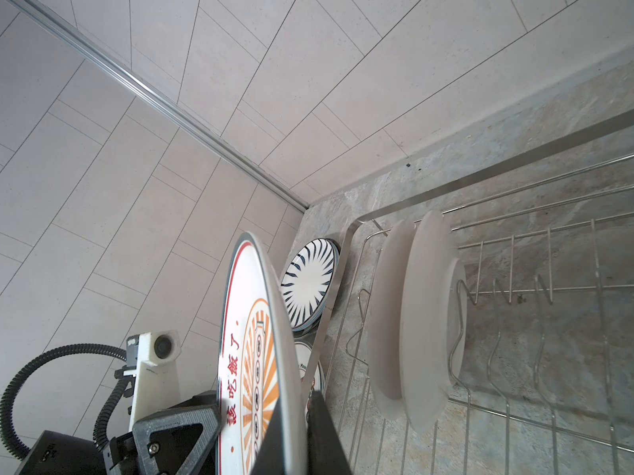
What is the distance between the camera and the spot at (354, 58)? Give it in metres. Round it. ~0.47 metres
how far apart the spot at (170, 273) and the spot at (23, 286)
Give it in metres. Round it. ~0.29 metres
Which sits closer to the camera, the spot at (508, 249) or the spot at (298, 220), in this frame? the spot at (508, 249)
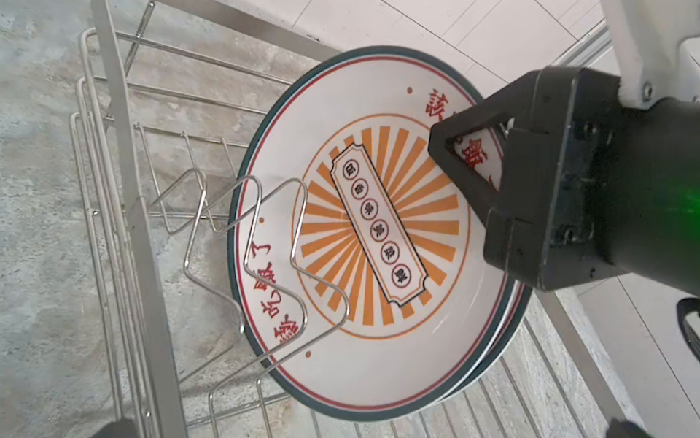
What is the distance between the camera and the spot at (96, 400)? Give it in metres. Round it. ~0.24 metres
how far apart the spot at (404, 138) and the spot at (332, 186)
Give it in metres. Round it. ~0.05 metres
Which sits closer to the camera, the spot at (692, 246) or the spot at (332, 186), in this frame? the spot at (692, 246)
